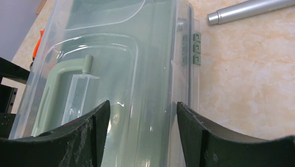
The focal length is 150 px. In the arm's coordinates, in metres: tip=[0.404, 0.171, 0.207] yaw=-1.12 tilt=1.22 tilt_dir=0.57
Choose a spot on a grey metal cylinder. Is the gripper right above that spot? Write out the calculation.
Grey metal cylinder: at (247, 9)
Spot straight below the gripper: (173, 122)
Offset right in the image ≈ 0.179 m
Offset up in the image ≈ 0.229 m
Image right, in the arm's axes = (cos(yaw), sin(yaw)) = (cos(-1.12), sin(-1.12)) = (0.436, -0.900)
Image up, in the arm's axes = (-sin(yaw), cos(yaw)) = (0.900, 0.436)
Move = offset right * image right + offset up * image up = 0.179 * (0.436, -0.900) + 0.229 * (0.900, 0.436) = (0.284, -0.061) m
Target = tip + move = (0.404, 0.171) + (0.284, -0.061) = (0.688, 0.110) m
Distance to move = sqrt(0.284^2 + (-0.061)^2) = 0.290 m
Lined up (within 0.02 m)? 0.290 >= 0.02, so no
